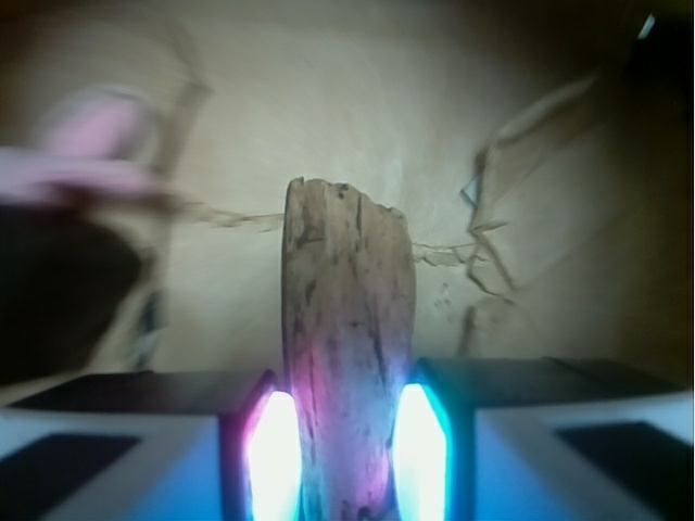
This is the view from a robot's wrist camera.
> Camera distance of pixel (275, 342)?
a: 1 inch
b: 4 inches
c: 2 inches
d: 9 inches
b
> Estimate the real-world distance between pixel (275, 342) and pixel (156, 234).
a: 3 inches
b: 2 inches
b
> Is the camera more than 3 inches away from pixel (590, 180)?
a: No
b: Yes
b
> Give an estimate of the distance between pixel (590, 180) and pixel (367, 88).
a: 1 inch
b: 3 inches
b
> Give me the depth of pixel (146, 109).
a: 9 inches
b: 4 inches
b
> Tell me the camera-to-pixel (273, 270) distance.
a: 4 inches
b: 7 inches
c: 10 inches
a
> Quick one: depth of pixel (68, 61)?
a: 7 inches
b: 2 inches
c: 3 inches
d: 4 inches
d
